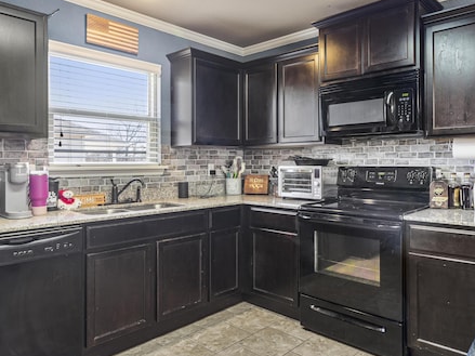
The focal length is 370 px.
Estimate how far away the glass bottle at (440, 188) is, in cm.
279.9
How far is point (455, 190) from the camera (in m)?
2.816
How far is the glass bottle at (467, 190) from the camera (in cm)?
276.6
